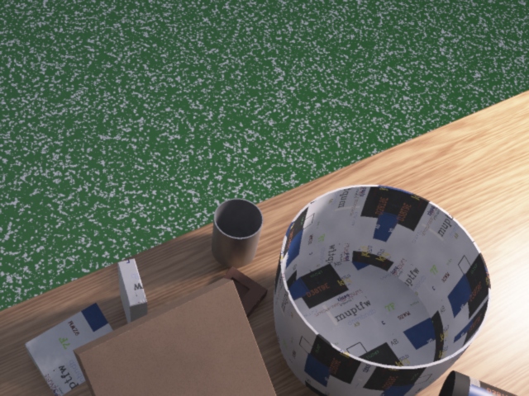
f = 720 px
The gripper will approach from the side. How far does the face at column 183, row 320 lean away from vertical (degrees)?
51
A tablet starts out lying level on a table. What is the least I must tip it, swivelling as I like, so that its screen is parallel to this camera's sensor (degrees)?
38
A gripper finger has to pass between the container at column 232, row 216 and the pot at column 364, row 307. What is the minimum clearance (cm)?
4.1
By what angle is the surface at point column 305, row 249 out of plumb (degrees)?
8
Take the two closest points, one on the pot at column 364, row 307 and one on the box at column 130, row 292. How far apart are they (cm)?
12.6
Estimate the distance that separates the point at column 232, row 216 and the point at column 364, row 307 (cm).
18.2
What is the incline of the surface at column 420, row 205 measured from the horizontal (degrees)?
90
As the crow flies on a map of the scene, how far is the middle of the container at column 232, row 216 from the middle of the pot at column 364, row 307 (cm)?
16.8
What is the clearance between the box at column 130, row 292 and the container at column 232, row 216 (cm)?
9.7
